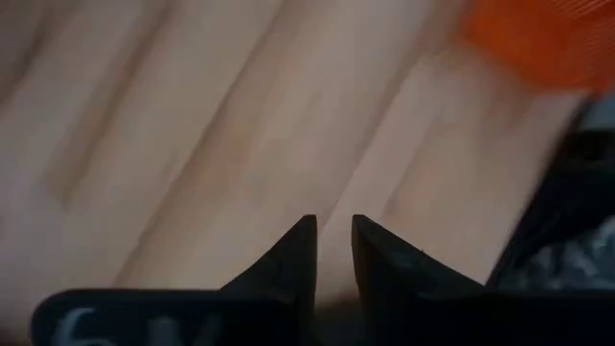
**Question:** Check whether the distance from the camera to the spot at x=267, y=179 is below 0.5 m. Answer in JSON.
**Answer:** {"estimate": true}

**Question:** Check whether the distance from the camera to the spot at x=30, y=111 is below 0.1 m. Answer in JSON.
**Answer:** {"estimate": false}

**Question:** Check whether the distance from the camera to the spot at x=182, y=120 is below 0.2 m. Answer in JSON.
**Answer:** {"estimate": false}

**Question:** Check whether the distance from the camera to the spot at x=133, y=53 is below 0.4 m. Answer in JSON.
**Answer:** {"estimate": true}

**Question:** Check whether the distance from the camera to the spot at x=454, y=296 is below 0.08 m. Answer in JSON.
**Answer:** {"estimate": true}

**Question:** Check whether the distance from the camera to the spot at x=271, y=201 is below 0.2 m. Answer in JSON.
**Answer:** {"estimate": false}

